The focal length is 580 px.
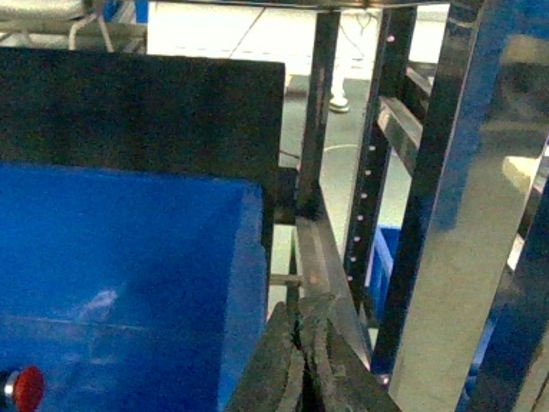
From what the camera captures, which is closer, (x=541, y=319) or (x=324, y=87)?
(x=541, y=319)

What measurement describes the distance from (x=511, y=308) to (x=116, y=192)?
1.058ft

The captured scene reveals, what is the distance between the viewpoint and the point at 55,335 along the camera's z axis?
21.42 inches

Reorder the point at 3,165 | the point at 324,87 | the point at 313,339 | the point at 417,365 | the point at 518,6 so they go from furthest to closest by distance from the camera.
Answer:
the point at 324,87 > the point at 3,165 > the point at 417,365 > the point at 518,6 > the point at 313,339

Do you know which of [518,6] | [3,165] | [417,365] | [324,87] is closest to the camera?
[518,6]

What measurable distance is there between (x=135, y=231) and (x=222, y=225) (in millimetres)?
80

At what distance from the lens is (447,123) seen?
0.228 meters

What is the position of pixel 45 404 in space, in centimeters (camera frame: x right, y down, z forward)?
(-19.2, 16.6, 47.4)

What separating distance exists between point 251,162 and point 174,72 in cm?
10.1

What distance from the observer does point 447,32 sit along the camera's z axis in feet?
0.754

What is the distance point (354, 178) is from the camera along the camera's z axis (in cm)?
91.8

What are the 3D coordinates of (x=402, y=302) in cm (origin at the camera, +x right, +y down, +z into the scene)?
(6.8, 5.2, 31.8)

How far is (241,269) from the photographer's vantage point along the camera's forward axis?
0.385m

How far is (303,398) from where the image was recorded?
0.281ft

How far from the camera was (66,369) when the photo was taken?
50.7 centimetres

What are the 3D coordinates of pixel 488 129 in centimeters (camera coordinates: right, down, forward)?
(7.9, -2.9, 22.0)

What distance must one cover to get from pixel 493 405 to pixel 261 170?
25.4 cm

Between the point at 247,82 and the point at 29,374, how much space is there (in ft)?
0.967

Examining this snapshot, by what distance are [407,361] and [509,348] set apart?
0.095m

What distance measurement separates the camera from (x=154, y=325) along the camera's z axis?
1.828 feet

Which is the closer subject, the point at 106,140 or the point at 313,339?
the point at 313,339

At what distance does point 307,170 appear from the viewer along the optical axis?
95.2 cm

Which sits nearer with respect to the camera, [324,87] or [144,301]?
[144,301]
